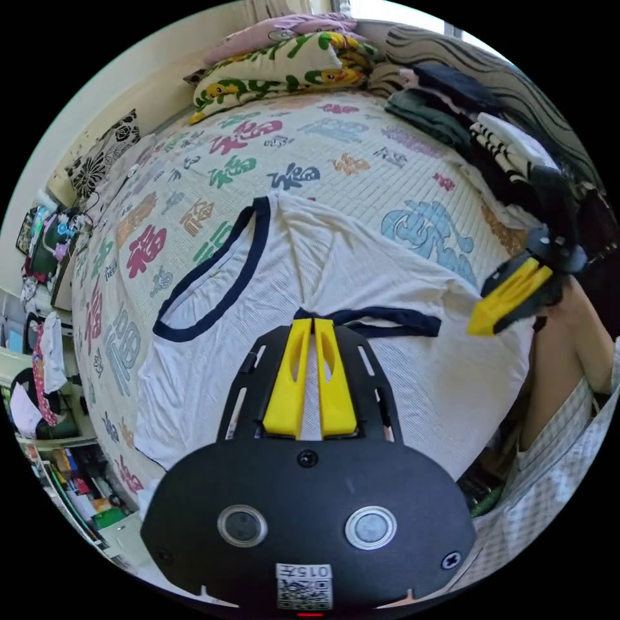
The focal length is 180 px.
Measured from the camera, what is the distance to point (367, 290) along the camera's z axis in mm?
295

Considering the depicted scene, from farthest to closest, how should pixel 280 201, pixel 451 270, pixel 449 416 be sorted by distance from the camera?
1. pixel 280 201
2. pixel 451 270
3. pixel 449 416

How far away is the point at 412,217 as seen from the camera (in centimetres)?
31.6

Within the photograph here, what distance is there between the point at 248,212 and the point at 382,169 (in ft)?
1.14

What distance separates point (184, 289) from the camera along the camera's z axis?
1.052 feet

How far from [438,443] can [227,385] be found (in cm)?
40.2

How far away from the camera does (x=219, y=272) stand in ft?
1.08

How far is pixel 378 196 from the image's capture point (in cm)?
33.2

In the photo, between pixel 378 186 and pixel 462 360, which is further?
pixel 378 186

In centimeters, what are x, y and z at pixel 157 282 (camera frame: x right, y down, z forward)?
(-39.6, -8.5, 35.0)

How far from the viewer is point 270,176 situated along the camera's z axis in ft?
1.20

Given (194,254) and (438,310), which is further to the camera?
(194,254)

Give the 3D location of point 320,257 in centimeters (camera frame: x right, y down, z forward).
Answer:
(1.3, -10.5, 31.3)

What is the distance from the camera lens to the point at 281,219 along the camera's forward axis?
336 mm

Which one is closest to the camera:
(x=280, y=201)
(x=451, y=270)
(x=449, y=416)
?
(x=449, y=416)

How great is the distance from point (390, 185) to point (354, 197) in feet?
0.35

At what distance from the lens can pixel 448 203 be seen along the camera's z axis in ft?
1.05

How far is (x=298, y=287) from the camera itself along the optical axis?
0.31m

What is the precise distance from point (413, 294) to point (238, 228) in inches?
14.44

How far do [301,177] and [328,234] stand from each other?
190 mm

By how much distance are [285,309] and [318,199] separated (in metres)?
0.25

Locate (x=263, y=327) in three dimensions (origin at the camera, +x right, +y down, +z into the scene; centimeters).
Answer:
(-8.5, 2.0, 30.0)

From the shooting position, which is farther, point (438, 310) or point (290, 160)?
point (290, 160)
